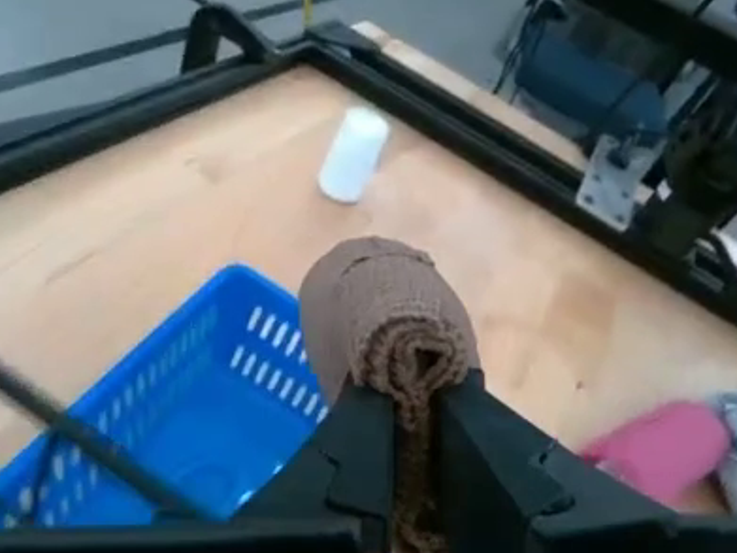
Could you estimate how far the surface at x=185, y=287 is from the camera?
Somewhere near 325 mm.
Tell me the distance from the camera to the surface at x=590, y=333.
I'd estimate 434 mm.
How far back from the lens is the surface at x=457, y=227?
About 467 mm.
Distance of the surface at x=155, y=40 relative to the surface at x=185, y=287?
Somewhere around 2167 mm.
